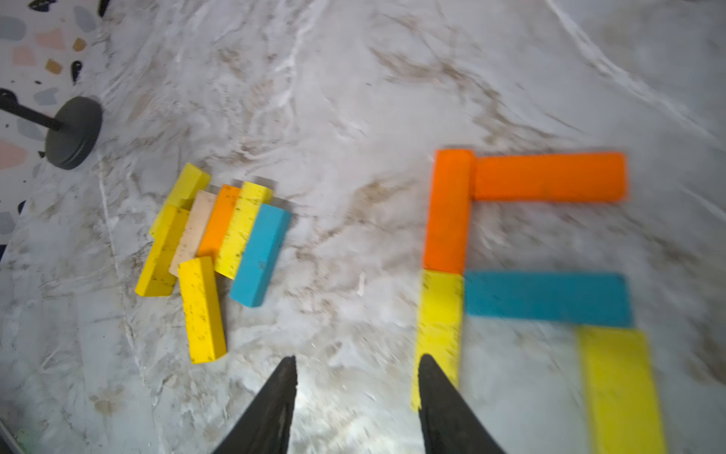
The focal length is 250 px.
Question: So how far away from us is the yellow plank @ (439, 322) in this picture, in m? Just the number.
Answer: 0.178

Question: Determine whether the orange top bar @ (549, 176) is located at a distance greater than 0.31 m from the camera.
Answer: No

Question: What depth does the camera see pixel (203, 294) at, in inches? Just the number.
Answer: 9.3

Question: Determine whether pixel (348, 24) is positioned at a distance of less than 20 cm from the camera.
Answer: No

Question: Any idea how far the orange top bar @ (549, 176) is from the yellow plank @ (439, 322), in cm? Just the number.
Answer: 12.0

